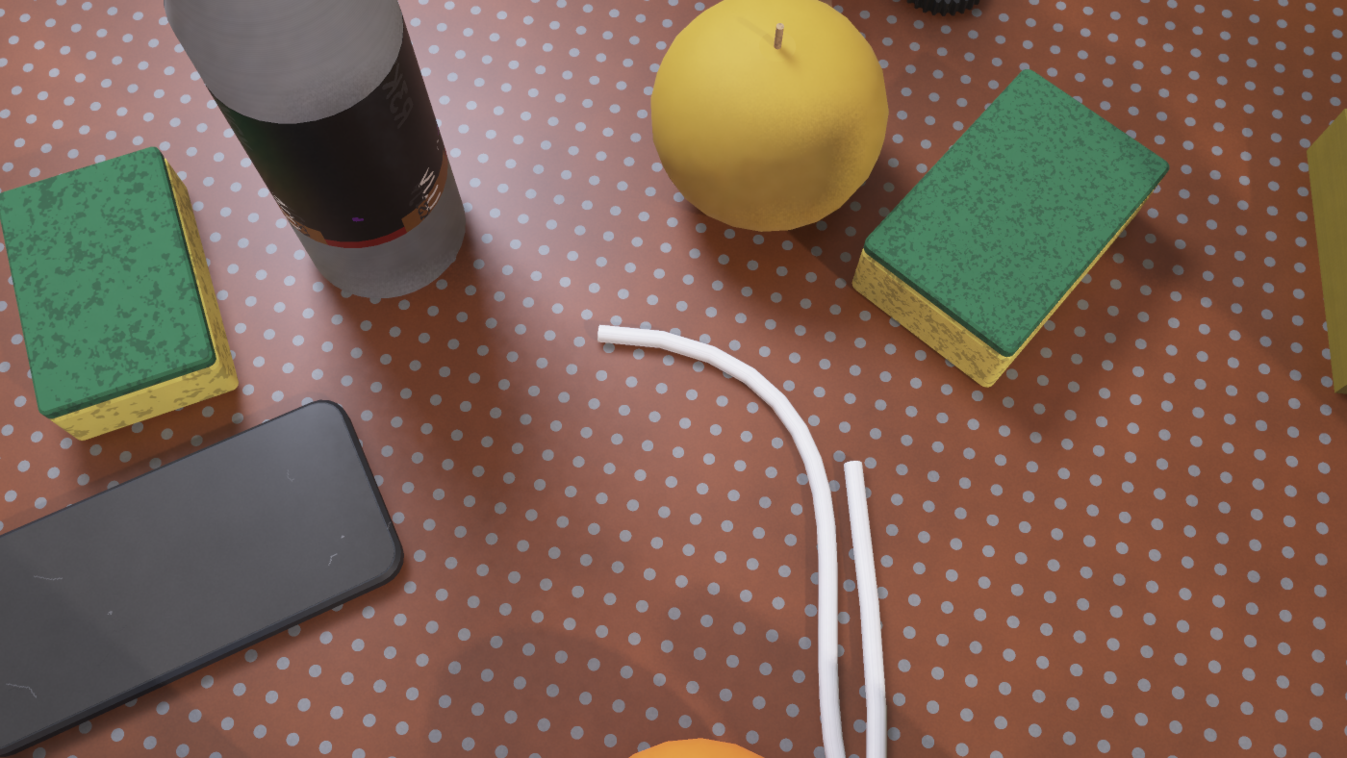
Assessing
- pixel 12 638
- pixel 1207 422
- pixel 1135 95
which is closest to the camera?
pixel 12 638

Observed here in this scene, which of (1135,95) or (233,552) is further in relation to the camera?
(1135,95)

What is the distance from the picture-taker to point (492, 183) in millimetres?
463

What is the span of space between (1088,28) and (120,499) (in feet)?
1.339

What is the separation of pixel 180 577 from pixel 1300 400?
0.393 metres

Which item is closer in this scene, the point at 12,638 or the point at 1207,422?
the point at 12,638

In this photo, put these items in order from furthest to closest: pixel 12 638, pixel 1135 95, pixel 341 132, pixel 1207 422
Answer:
pixel 1135 95 → pixel 1207 422 → pixel 12 638 → pixel 341 132

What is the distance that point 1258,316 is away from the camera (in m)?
0.444

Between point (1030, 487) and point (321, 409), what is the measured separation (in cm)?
24.8

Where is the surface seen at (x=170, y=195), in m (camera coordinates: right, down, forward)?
(-0.178, -0.065, 0.428)

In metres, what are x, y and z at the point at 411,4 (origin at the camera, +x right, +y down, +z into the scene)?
(-0.107, -0.153, 0.494)

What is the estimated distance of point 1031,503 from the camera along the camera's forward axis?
418 millimetres

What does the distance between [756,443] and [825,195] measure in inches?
3.51

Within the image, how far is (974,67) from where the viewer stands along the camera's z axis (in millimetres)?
483

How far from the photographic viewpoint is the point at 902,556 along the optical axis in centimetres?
41.1

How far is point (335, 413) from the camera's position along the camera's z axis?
42.0cm

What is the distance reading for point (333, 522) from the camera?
0.406 m

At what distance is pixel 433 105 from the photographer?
47.6 cm

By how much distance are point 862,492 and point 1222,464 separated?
0.128 meters

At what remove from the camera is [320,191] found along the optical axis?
1.224 ft

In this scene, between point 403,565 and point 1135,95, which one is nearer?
point 403,565

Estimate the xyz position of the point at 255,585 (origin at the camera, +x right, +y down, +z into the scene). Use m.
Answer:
(-0.138, 0.068, 0.398)

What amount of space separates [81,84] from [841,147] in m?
0.304
